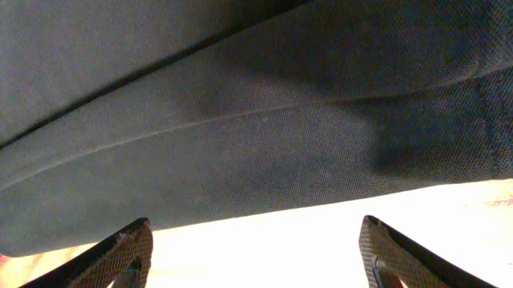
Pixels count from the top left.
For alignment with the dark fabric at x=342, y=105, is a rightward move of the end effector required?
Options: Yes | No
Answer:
Yes
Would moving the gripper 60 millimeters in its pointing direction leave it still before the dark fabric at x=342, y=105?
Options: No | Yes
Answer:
No
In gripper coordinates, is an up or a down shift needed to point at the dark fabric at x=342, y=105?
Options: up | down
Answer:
up
